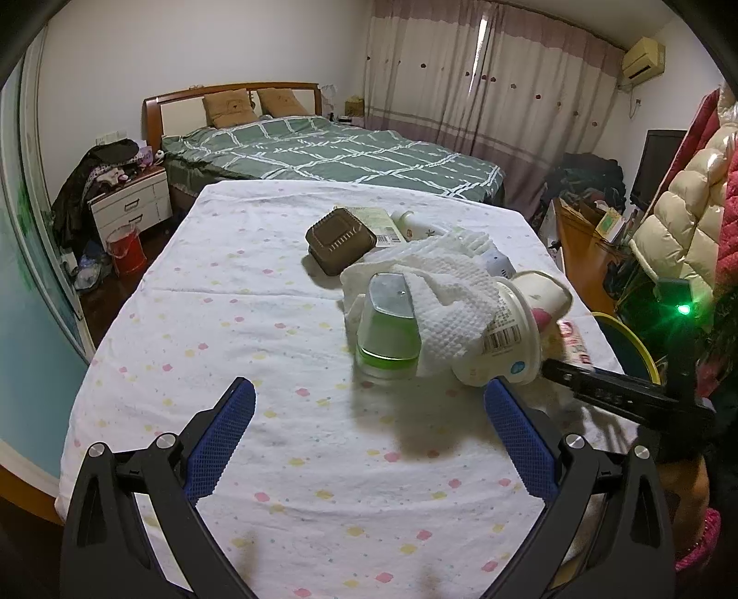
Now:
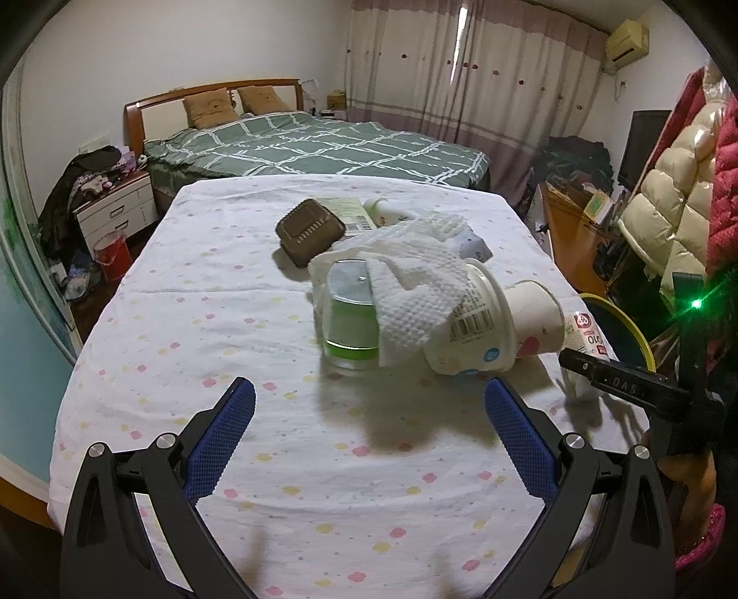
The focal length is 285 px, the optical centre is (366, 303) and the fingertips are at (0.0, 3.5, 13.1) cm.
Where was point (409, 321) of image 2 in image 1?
[448, 335]
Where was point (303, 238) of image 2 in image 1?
[335, 247]
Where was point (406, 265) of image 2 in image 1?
[443, 281]
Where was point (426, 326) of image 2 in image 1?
[463, 340]
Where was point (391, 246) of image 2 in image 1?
[425, 261]
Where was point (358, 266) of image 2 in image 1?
[396, 279]
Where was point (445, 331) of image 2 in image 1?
[479, 345]
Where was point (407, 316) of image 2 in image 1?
[446, 330]
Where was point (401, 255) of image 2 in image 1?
[435, 270]
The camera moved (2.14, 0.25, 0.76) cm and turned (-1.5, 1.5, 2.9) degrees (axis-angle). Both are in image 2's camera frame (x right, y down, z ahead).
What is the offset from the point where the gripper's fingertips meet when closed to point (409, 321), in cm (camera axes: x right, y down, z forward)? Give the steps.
Match in image 1: (448, 335)
Lens distortion: too large to triangulate
Depth by eye: about 16.5 cm
Right of the camera = (x - centre x) * depth / focal length = (409 - 366) * 16.5 / 285 = 2.5 cm
Down from the camera = (y - centre y) * depth / focal length = (321 - 303) * 16.5 / 285 = 1.0 cm
Offset = (right, down, depth) - fingertips = (2.5, 1.0, 16.5) - (0.0, 3.5, 13.1) = (2.5, -2.5, 3.4) cm
If I closed now, would that point be between the fingertips? no
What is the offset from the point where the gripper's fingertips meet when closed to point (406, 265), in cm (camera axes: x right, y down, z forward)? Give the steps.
Match in image 1: (443, 281)
Lens distortion: small
Without the rotation = (443, 281) rotated by (1.5, -1.5, -2.9) degrees = (434, 270)
Parallax in x = 434 - 406 = 28 px
Pixels from centre = 434 - 366 = 68 px
Depth = (focal length * move right - pixels from centre * move ahead) / parallax = (285 * 2.14 - 68 * 0.76) / 28 = (609.9 - 51.68) / 28 = 558.22 / 28 = 19.9 cm
Right of the camera = (x - centre x) * depth / focal length = (406 - 366) * 19.9 / 285 = 2.8 cm
Down from the camera = (y - centre y) * depth / focal length = (265 - 303) * 19.9 / 285 = -2.7 cm
Offset = (right, down, depth) - fingertips = (2.8, -2.7, 19.9) - (0.0, 3.5, 13.1) = (2.8, -6.2, 6.8) cm
If I closed now, would that point be between the fingertips? no
